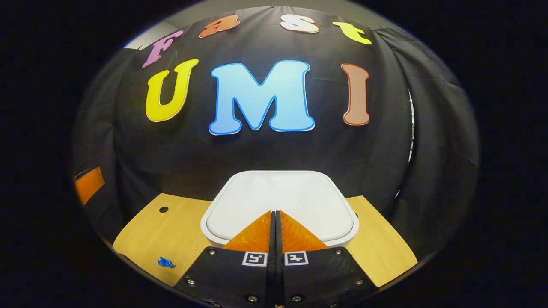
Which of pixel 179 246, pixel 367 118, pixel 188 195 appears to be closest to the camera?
pixel 179 246

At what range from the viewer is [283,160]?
459 mm

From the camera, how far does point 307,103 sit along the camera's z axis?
386 mm

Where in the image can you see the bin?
(280, 205)

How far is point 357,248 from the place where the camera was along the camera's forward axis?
317 mm

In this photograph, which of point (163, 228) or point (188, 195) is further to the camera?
point (188, 195)

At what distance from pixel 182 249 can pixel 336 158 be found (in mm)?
655

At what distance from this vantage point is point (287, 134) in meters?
0.418

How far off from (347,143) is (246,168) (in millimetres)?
385

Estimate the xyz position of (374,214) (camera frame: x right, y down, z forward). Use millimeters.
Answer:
(457, 237, 468)

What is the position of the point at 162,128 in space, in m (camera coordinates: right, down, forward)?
(-0.416, -0.168, 0.395)

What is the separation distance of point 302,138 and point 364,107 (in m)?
0.289

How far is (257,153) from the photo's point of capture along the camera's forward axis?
0.446 meters

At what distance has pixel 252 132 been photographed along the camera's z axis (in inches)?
16.25

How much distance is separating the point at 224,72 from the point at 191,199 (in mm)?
600

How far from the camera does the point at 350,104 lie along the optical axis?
390 millimetres

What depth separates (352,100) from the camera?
0.383 metres

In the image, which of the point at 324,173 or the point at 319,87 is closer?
the point at 319,87

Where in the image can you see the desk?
[171,239]
